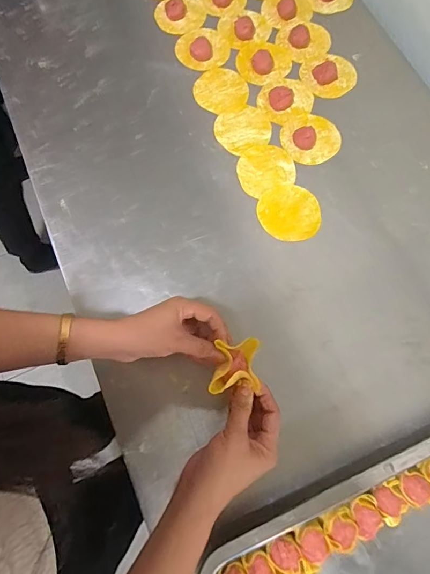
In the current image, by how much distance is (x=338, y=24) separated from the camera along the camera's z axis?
1.990 feet

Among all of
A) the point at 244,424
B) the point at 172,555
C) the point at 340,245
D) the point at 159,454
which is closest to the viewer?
the point at 172,555

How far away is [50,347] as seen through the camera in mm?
386

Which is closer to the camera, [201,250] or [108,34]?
[201,250]

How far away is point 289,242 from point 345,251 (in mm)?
74

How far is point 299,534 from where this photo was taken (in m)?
0.446

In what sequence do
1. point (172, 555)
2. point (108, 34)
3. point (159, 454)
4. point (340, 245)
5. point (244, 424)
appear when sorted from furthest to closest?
point (108, 34) → point (340, 245) → point (159, 454) → point (244, 424) → point (172, 555)

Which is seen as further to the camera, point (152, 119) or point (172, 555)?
point (152, 119)

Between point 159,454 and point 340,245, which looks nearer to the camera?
point 159,454

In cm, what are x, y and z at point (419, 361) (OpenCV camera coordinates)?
(24.6, 8.7, 50.7)

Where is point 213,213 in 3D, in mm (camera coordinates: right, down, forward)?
(-2, -102, 539)

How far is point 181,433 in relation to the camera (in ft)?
1.607

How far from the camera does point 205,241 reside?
530 mm

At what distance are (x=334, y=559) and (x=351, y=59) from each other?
2.168 ft

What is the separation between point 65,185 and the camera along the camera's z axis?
54.5 cm

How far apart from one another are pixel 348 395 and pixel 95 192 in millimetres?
417

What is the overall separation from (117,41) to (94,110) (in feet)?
0.451

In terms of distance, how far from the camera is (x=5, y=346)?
0.362m

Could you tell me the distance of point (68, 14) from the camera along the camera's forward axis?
0.604m

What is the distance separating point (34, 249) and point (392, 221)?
3.334ft

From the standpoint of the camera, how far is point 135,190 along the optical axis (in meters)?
0.544

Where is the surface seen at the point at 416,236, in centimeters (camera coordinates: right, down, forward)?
(26.9, -7.0, 53.7)

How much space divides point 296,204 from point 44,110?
0.398 m
